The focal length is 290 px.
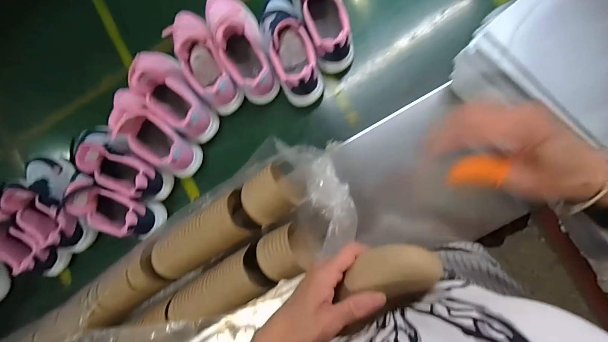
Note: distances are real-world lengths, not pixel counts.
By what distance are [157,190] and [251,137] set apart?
0.217 meters

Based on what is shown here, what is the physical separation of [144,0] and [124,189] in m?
0.466

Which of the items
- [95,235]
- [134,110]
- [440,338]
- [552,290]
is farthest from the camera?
[552,290]

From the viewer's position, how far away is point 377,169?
1.819 ft

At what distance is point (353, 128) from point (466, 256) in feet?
0.973

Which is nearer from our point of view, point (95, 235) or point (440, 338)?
point (440, 338)

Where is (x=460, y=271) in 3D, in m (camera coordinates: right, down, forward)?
(0.202, 0.129, 0.376)

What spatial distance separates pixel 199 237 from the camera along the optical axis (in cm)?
43.2

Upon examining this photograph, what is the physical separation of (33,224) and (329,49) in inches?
25.86

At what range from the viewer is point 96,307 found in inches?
17.33

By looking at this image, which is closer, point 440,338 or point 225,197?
point 440,338

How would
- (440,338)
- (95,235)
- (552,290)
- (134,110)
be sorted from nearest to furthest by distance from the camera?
(440,338), (134,110), (95,235), (552,290)

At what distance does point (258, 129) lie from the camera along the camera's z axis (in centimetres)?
61.5

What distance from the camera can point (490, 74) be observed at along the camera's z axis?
426 mm

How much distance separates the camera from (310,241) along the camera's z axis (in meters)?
0.558

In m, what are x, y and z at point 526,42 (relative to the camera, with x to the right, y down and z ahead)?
(0.293, -0.169, 0.383)

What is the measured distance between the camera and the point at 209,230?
1.423 feet

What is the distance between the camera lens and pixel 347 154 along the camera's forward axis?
554 mm

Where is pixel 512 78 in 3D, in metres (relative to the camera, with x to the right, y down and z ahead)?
(0.286, -0.126, 0.400)

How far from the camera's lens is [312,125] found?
60.1cm

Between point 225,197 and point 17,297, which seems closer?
point 225,197

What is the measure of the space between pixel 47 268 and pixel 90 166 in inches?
9.52

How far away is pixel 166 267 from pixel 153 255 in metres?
0.031
